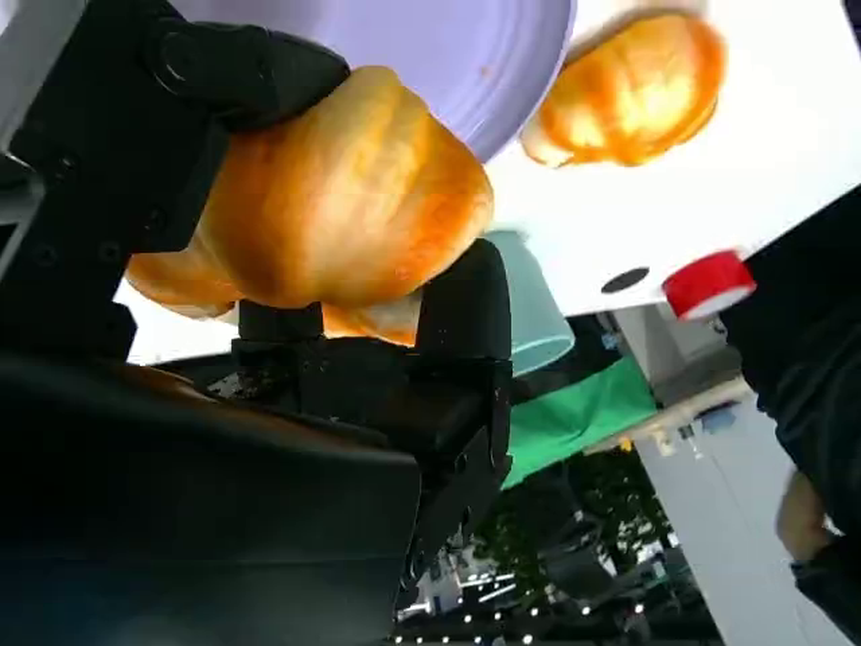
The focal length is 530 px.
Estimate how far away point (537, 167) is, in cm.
33.3
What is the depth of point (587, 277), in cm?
54.0
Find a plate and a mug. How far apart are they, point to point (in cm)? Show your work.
Plate: pixel (444, 53), depth ~ 22.7 cm
Mug: pixel (530, 315), depth ~ 36.3 cm
Offset in the image plane ~ 12.7 cm
Depth offset = 36.3 - 22.7 = 13.6 cm
Distance = sqrt(offset in the image plane**2 + depth offset**2) = sqrt(12.7**2 + 13.6**2) = 18.6 cm
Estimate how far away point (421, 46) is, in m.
0.221
